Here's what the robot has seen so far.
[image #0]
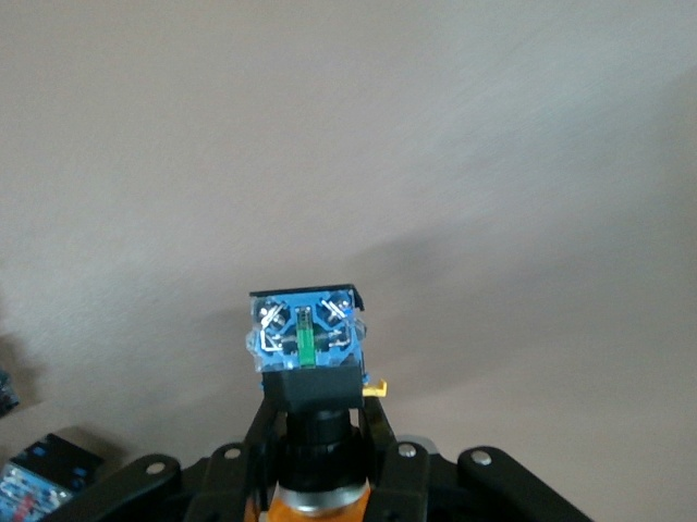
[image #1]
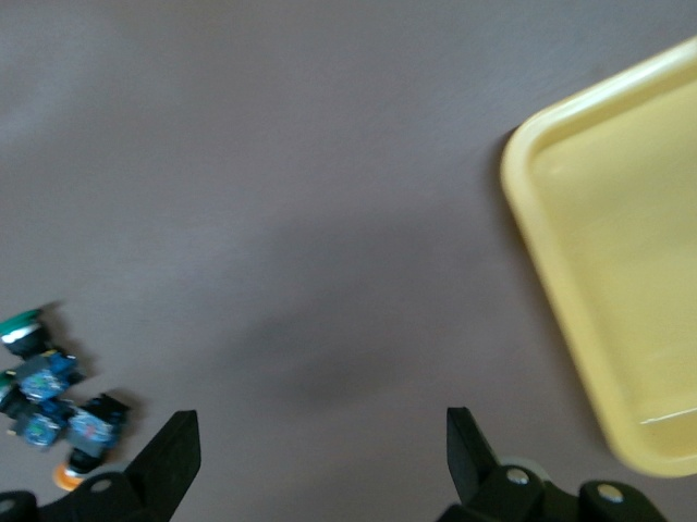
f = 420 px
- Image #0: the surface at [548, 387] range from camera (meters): 0.23
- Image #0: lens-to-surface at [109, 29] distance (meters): 0.20
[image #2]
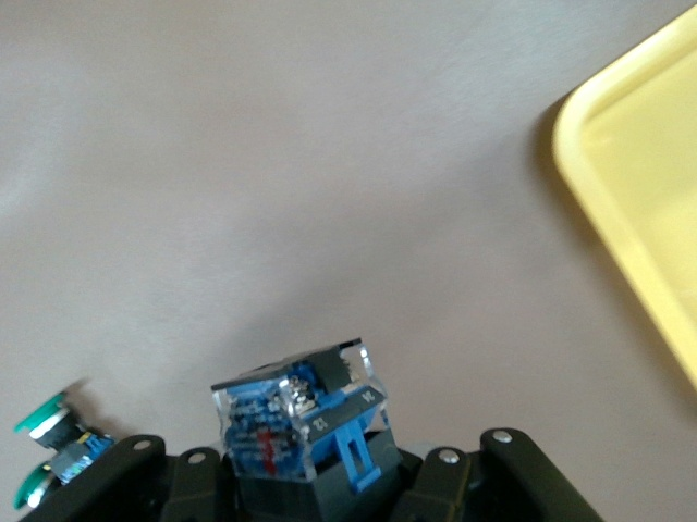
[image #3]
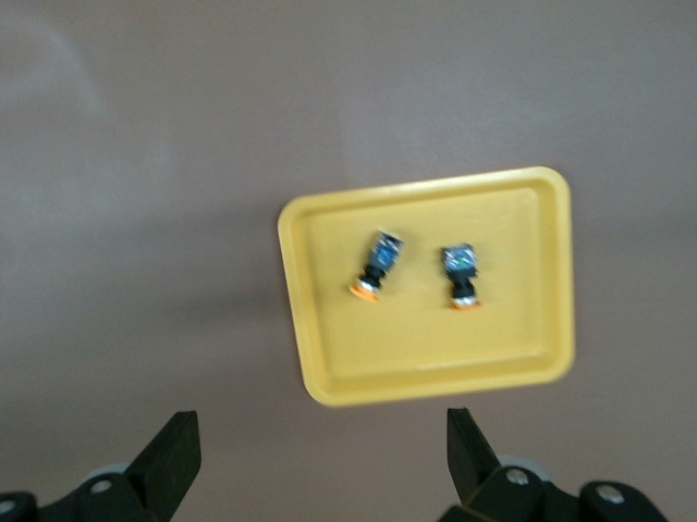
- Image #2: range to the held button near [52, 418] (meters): 0.33
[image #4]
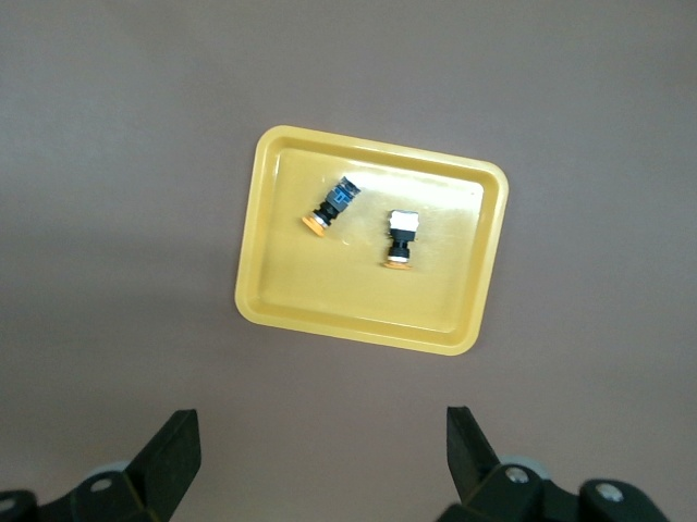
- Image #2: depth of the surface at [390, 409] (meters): 0.32
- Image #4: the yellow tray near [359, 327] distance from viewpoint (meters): 0.58
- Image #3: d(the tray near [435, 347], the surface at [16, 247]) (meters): 0.55
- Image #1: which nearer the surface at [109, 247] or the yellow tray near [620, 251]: yellow tray near [620, 251]
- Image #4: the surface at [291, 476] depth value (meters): 0.63
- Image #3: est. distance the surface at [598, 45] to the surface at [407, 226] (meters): 0.29
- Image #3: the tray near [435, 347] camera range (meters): 0.54
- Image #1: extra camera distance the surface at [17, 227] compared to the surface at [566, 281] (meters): 0.09
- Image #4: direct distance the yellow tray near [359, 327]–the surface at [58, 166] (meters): 0.47
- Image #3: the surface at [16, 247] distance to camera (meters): 0.53
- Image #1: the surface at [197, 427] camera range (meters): 0.15
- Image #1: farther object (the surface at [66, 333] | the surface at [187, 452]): surface at [66, 333]
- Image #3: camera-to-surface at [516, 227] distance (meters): 0.51
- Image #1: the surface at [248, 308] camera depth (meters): 0.35
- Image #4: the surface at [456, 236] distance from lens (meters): 0.58
